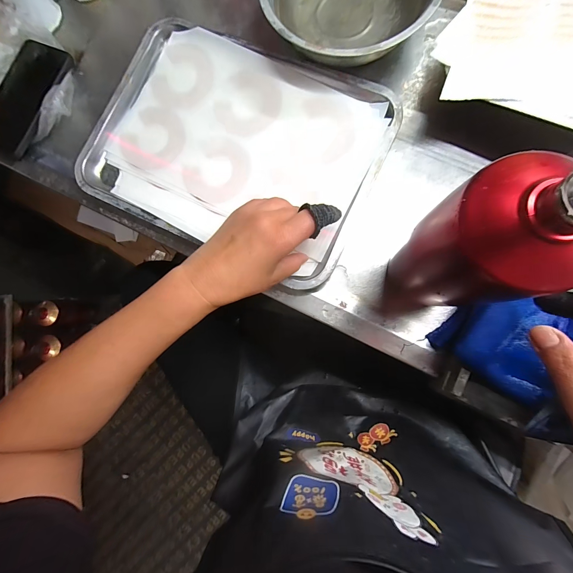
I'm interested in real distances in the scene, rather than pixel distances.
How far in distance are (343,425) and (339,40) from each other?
460mm

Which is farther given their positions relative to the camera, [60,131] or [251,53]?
[60,131]

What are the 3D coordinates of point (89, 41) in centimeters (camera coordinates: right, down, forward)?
(-28.2, -35.0, 40.2)

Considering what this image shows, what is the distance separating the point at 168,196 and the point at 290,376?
12.15 inches

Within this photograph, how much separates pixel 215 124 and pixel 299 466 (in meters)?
0.39

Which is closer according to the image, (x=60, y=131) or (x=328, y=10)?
(x=328, y=10)

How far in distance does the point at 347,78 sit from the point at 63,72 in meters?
0.39

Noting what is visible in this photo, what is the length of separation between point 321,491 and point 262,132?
1.222ft

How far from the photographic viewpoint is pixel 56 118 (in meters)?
0.37

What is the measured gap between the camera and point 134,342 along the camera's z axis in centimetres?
23.1

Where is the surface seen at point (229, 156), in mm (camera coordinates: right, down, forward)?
(-71, -161, 350)

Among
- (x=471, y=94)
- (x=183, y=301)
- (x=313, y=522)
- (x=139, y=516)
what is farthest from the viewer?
(x=139, y=516)

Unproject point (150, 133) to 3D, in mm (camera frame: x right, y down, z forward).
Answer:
(-174, -197, 361)

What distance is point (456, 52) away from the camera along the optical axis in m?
0.28

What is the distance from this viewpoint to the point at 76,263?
1.40 m

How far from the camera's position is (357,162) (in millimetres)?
321

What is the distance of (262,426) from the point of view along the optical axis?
14.66 inches

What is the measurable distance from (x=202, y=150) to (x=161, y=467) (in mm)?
1024

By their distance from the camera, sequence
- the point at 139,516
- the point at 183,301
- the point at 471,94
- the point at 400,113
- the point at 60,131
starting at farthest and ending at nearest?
the point at 139,516, the point at 60,131, the point at 400,113, the point at 471,94, the point at 183,301

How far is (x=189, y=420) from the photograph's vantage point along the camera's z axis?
0.96 metres

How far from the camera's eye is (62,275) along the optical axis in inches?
52.56

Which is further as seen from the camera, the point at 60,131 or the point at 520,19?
the point at 60,131

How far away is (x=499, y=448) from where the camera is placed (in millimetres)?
392
